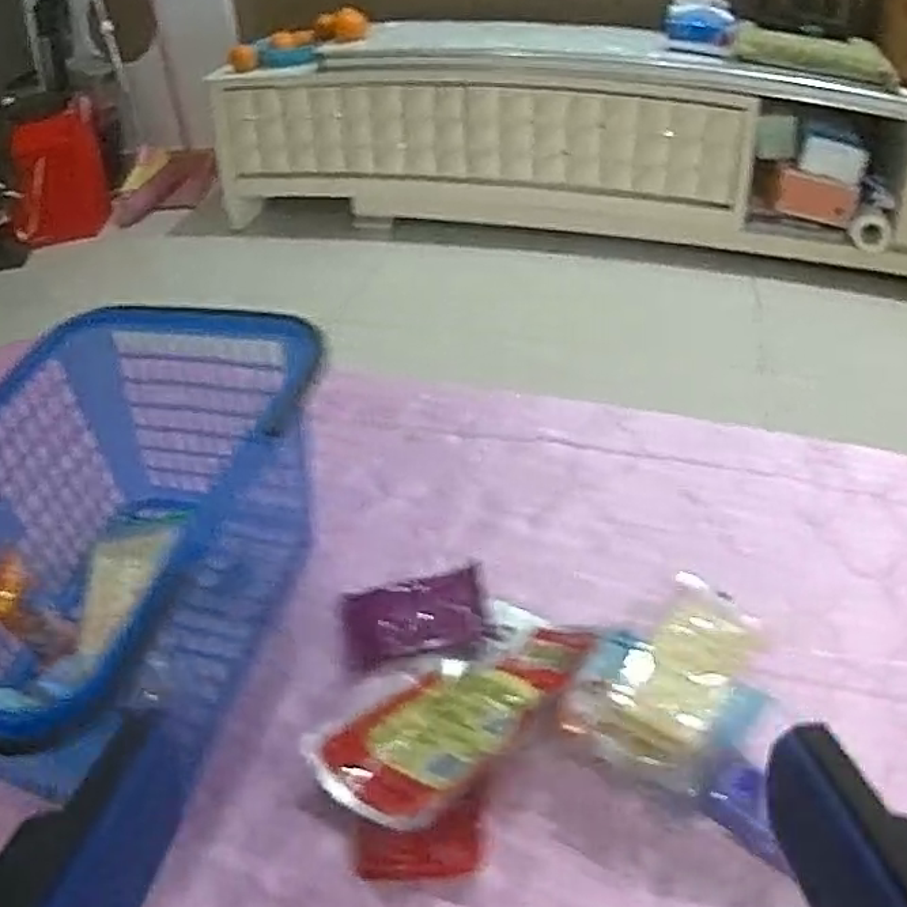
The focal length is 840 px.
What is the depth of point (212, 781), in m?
0.353
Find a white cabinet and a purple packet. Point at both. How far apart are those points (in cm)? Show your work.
White cabinet: at (539, 136), depth ≈ 146.9 cm
Purple packet: at (412, 613), depth ≈ 41.3 cm
Difference in the image plane ≈ 76.5 cm
Depth difference = 146.9 − 41.3 = 105.6 cm
Total distance = √(difference in the image plane² + depth difference²) = √(76.5² + 105.6²) = 130.4 cm
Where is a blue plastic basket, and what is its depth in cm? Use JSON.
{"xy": [200, 369], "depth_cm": 43.2}
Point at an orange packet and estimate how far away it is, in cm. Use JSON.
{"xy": [0, 592], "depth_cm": 33.2}
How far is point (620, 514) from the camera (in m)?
0.469
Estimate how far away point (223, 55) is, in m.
1.774
